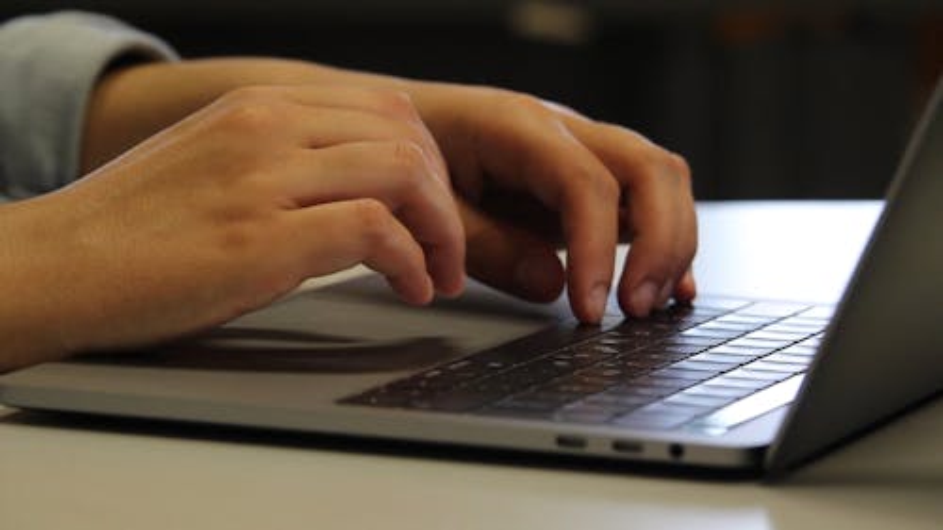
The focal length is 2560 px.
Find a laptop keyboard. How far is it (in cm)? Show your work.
Position in the image: (632, 372)
Edges: (342, 402), (817, 346)
Size in pixels = √((817 − 342)² + (402 − 346)²) = 478 px
True size ≈ 14.5 cm
Distance from the camera = focal length × true size ÷ size in pixels = 2560 × 14.5 ÷ 478 = 77.7 cm
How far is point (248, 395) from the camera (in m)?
0.75
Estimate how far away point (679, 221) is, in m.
0.93
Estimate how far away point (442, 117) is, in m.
0.99
